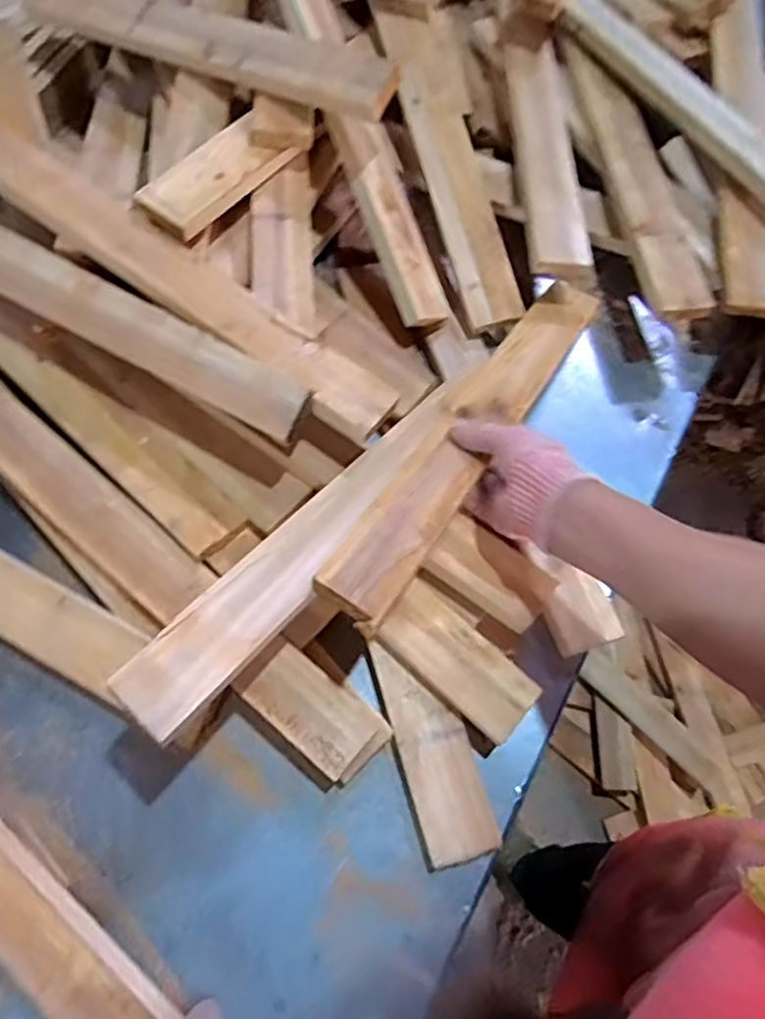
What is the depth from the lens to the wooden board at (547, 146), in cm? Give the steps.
Opposite edges: (522, 46), (565, 279)
Physical size parallel to the image plane ~ 28.3 cm
Size in pixels = sqrt((565 - 522)**2 + (279 - 46)**2) = 237 px
Focal length ~ 630 px
Distance = focal length * physical size / size in pixels = 630 * 28.3 / 237 = 75.2 cm
